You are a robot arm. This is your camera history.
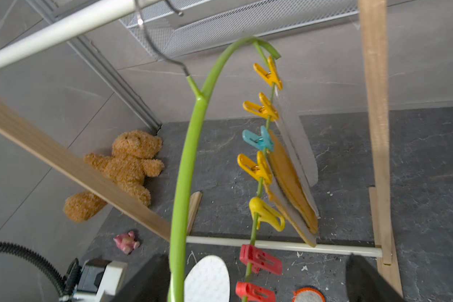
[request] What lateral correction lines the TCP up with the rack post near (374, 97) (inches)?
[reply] right: 3 inches
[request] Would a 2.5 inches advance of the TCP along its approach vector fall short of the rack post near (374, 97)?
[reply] yes
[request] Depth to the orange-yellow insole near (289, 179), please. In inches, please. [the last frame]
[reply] approx. 13 inches
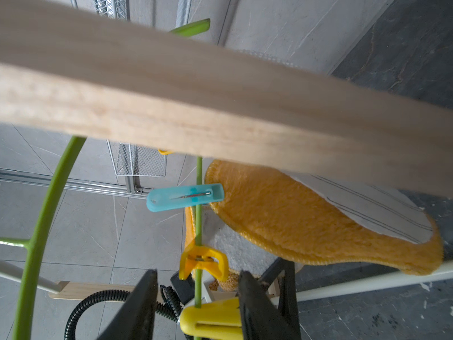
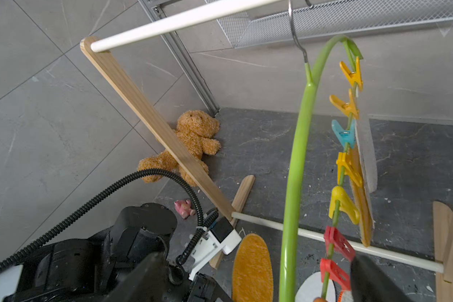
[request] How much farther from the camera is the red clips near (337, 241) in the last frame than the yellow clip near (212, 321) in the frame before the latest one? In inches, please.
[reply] 5 inches
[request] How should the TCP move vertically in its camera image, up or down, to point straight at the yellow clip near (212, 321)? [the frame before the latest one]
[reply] down
